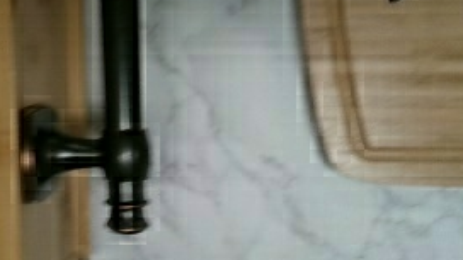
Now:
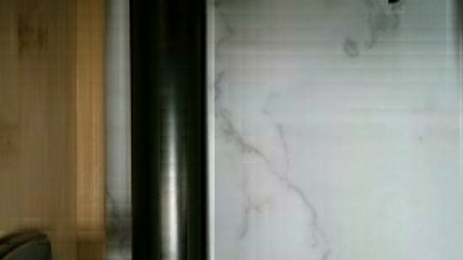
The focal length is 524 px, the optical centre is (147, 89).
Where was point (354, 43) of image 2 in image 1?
[232, 7]
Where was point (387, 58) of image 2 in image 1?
[251, 14]
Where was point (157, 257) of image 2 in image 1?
[115, 107]
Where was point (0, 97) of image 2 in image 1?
[32, 31]
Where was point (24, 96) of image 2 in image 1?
[42, 32]
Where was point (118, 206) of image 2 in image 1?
[93, 108]
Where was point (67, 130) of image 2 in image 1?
[62, 56]
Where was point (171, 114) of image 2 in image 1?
[121, 37]
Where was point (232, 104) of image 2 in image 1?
[162, 44]
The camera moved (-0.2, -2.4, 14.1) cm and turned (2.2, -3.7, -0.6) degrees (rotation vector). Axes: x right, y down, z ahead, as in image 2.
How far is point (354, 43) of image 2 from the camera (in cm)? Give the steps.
In image 1: (232, 7)
Lens distortion: small
With the camera's turn undone = (232, 7) rotated by (-2.2, 3.7, 0.6) degrees = (267, 28)
Shift in x = 267 - 354 = -87 px
Pixels from centre = 267 - 147 = 120 px
Depth = (focal length * move right - pixels from centre * move ahead) / shift = (524 * (-0.2) - 120 * 14.1) / (-87) = (-104.8 - 1692) / (-87) = -1796.8 / (-87) = 20.7 cm
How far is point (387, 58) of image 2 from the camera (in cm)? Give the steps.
In image 1: (251, 14)
Lens distortion: small
With the camera's turn undone = (251, 14) rotated by (-2.2, 3.7, 0.6) degrees = (287, 35)
Shift in x = 287 - 387 = -100 px
Pixels from centre = 287 - 147 = 140 px
Depth = (focal length * move right - pixels from centre * move ahead) / shift = (524 * (-0.2) - 140 * 14.1) / (-100) = (-104.8 - 1974) / (-100) = -2078.8 / (-100) = 20.8 cm
